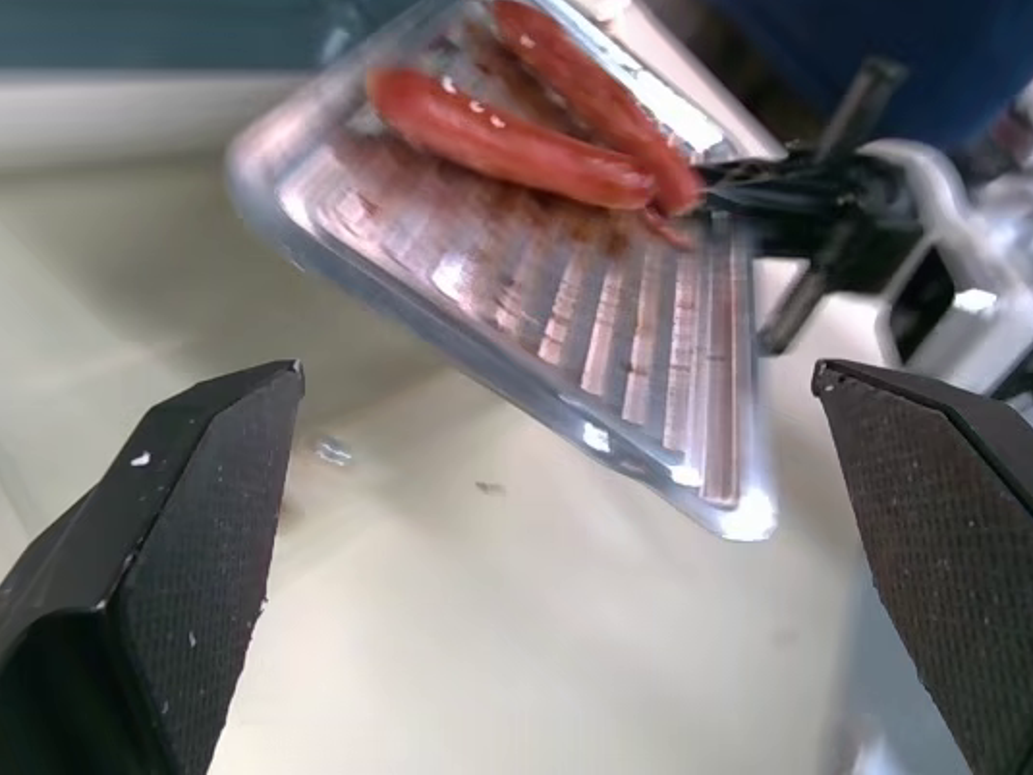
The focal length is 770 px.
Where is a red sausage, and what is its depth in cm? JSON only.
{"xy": [445, 122], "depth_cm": 19.8}
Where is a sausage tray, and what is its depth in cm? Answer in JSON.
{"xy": [609, 331], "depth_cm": 20.6}
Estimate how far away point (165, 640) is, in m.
0.064
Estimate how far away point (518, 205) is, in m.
0.222
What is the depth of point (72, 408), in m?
0.206
